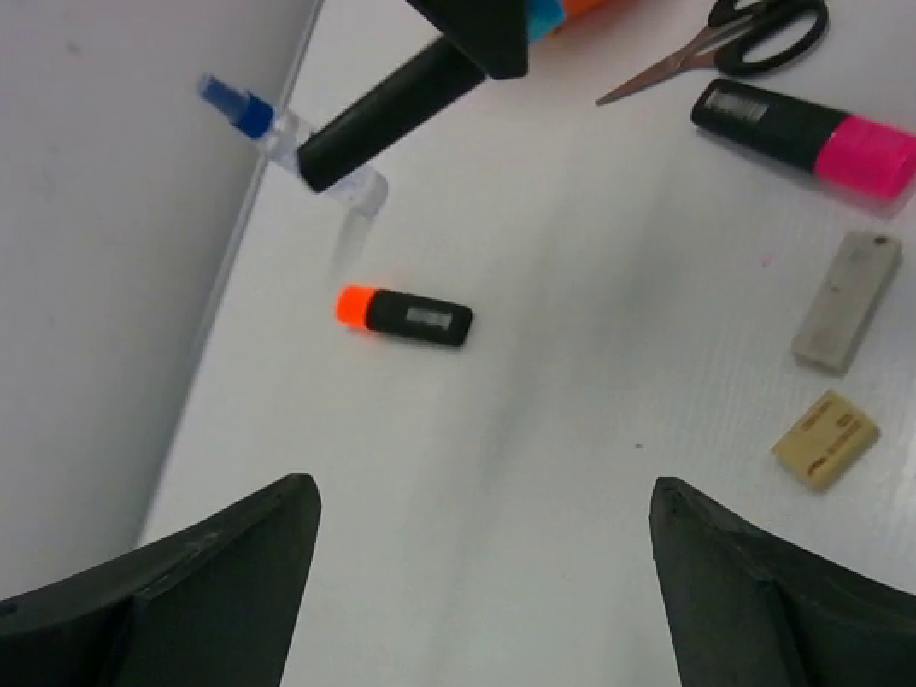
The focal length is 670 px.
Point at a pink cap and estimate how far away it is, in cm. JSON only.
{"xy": [872, 158], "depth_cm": 25.8}
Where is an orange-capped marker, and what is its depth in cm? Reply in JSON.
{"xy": [368, 308], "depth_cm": 40.8}
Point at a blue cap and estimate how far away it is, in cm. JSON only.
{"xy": [250, 111], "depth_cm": 37.5}
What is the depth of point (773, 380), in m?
0.274
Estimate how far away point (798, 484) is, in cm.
25.9
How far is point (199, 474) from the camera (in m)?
0.501
